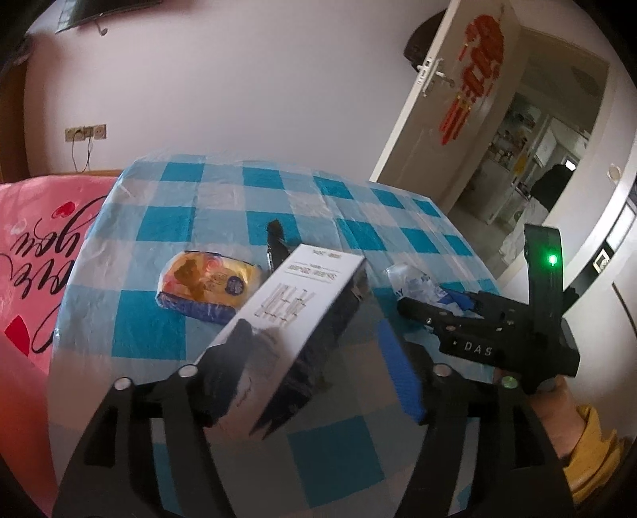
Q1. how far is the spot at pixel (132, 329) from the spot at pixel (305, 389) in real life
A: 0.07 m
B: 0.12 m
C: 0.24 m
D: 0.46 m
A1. B

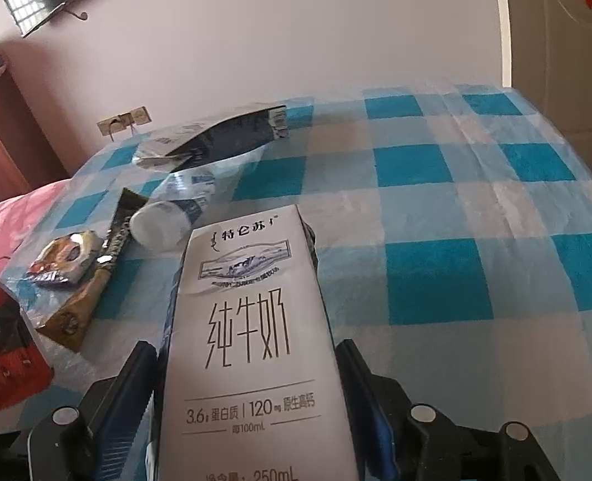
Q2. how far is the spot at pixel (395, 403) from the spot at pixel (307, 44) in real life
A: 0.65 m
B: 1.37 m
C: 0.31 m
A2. B

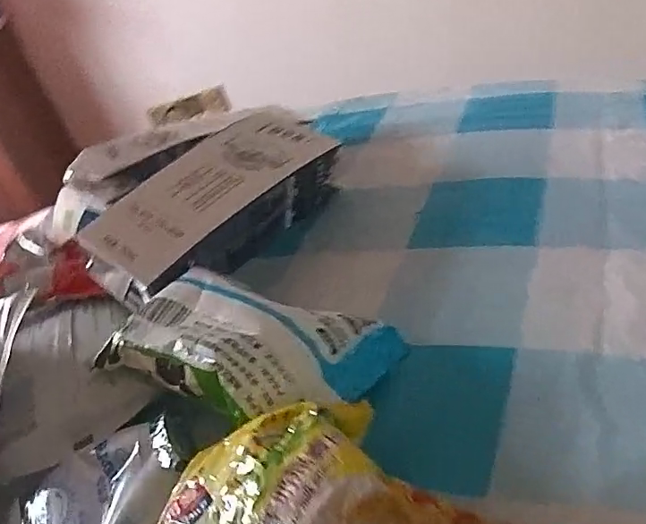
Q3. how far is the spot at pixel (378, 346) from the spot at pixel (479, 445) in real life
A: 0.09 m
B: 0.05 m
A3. B

